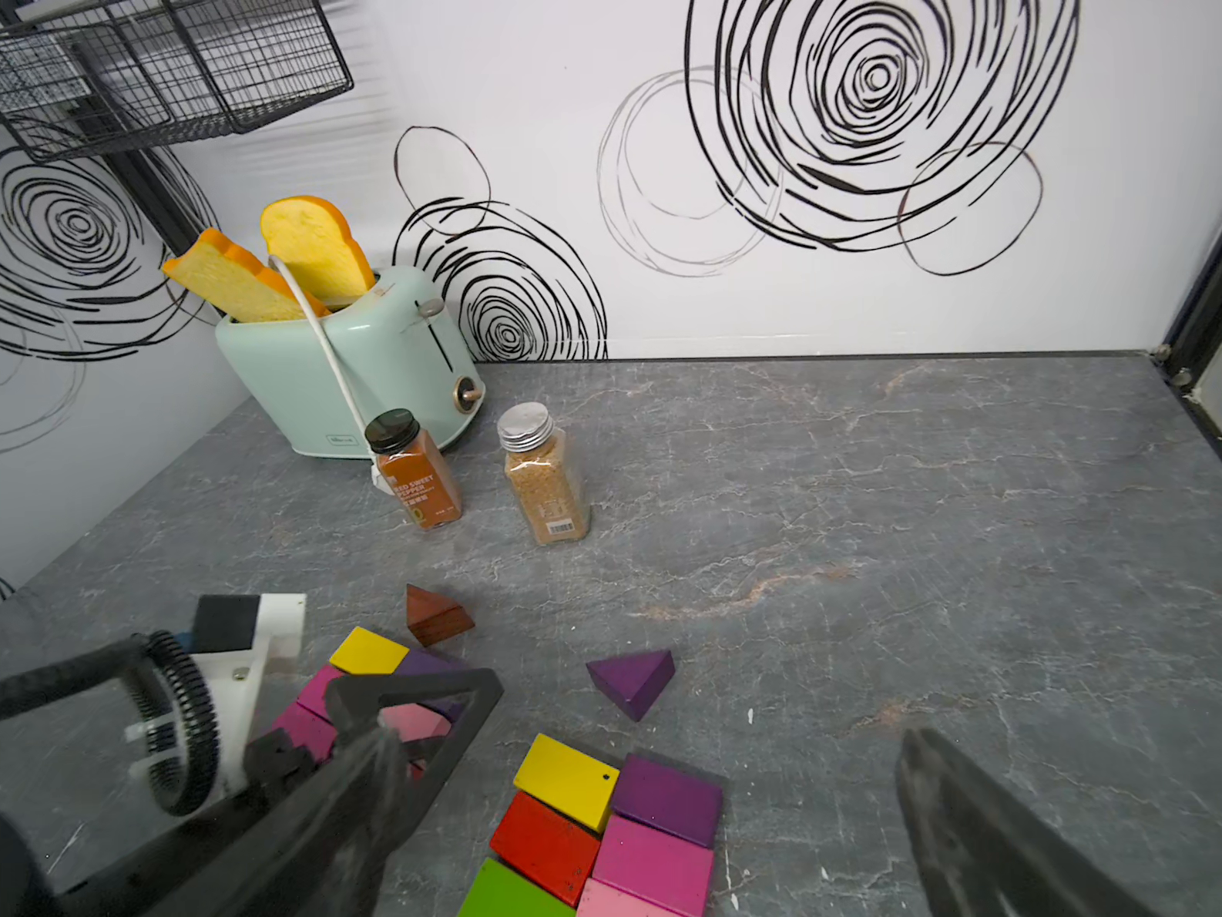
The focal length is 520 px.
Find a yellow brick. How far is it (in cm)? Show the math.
Location: (561, 775)
Endpoints: (524, 759), (608, 801)
Span in pixels = √((608 - 524)² + (801 - 759)²) = 94 px
True span ≈ 5.8 cm
Depth = focal length · true span / span in pixels = 520 · 5.8 / 94 = 32.1 cm
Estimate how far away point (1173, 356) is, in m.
0.510
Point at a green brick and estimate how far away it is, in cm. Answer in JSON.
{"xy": [505, 894], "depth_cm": 27.6}
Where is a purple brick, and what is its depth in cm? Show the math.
Location: (669, 801)
Endpoints: (617, 781), (718, 819)
Span in pixels = √((718 - 617)² + (819 - 781)²) = 108 px
True span ≈ 6.1 cm
Depth = focal length · true span / span in pixels = 520 · 6.1 / 108 = 29.4 cm
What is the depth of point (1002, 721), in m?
0.306
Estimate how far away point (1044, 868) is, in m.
0.064
